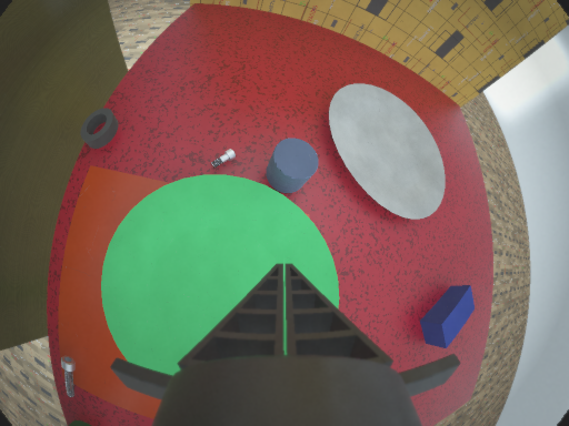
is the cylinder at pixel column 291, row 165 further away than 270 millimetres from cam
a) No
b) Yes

a

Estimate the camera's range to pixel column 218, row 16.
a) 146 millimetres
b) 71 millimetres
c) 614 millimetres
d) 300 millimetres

d

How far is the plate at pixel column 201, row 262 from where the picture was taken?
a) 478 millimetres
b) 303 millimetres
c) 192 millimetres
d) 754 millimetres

c

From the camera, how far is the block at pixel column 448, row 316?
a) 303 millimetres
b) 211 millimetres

b

